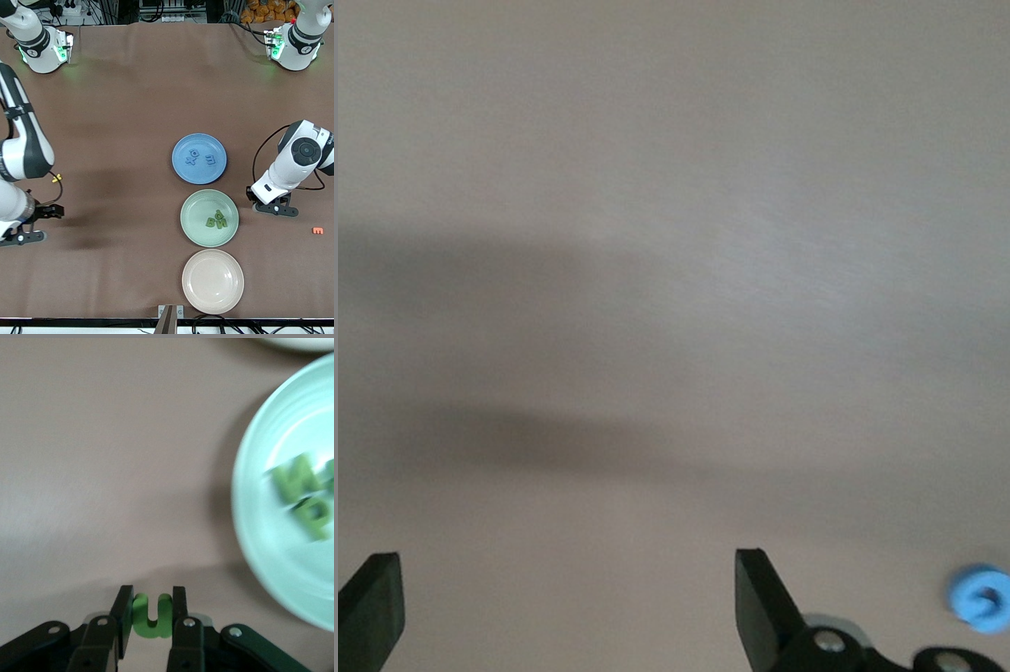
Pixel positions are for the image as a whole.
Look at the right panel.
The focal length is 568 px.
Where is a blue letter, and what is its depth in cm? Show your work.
Pixel: (987, 599)
Edge pixels: (966, 622), (1003, 573)
Span in the image = √((1003 − 966)² + (622 − 573)²) = 61 px
Real span ≈ 3.1 cm
Distance from the camera = focal length × real span ÷ span in the image = 568 × 3.1 ÷ 61 = 28.9 cm
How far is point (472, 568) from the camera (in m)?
0.276
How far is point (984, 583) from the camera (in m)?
0.276
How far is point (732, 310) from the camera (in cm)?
25.9
